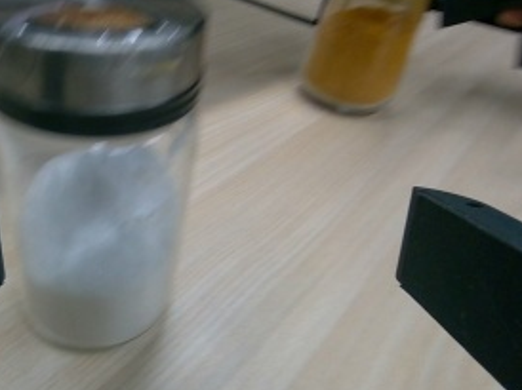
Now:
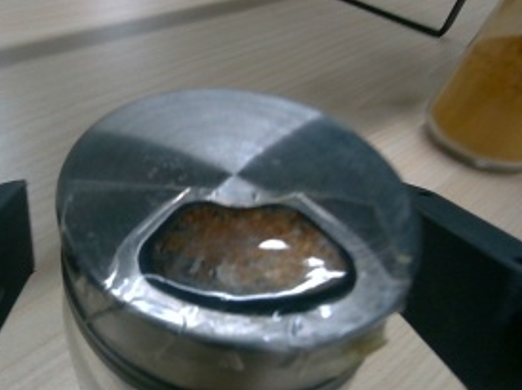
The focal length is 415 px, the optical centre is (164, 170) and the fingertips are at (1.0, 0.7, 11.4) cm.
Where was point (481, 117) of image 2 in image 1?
[336, 69]
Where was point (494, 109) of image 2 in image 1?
[344, 62]
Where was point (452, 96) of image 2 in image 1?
[315, 57]
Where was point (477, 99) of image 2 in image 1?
[332, 57]
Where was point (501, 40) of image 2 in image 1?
[343, 12]
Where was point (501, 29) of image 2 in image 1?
[342, 3]
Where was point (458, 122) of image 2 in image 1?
[322, 77]
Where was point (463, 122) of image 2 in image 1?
[326, 76]
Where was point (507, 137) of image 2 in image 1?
[358, 81]
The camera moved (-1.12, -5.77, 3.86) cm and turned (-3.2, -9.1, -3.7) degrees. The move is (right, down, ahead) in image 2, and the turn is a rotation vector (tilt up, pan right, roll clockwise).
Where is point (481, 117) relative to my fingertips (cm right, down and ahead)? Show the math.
Same point in image 1: (336, 69)
Lens distortion: small
With the camera's turn undone = (336, 69) rotated by (3.2, 9.1, 3.7) degrees = (431, 49)
Disparity in y = 49 - 117 = -68 px
Pixels from centre = 49 - 170 = -121 px
Depth = (focal length * move down - pixels from centre * move ahead) / disparity = (415 * (-5.77) - (-121) * 3.86) / (-68) = (-2394.55 - (-467.06)) / (-68) = -1927.49 / (-68) = 28.3 cm
Right of the camera ≈ 21.9 cm
Down from the camera ≈ -3.7 cm
From the fingertips = (right, down, depth) - fingertips = (21.9, -3.7, 28.3) - (1.0, 0.7, 11.4) = (20.9, -4.4, 16.9) cm
Would the fingertips close on that exact spot? no
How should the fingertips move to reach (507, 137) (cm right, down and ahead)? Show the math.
Same point in image 1: (358, 81)
Lens distortion: small
With the camera's turn undone = (358, 81) rotated by (3.2, 9.1, 3.7) degrees = (456, 63)
Disparity in y = 63 - 137 = -74 px
Pixels from centre = 63 - 170 = -107 px
Depth = (focal length * move down - pixels from centre * move ahead) / disparity = (415 * (-5.77) - (-107) * 3.86) / (-74) = (-2394.55 - (-413.02)) / (-74) = -1981.53 / (-74) = 26.8 cm
Right of the camera ≈ 22.5 cm
Down from the camera ≈ -2.1 cm
From the fingertips = (right, down, depth) - fingertips = (22.5, -2.1, 26.8) - (1.0, 0.7, 11.4) = (21.5, -2.8, 15.4) cm
Would the fingertips close on that exact spot? no
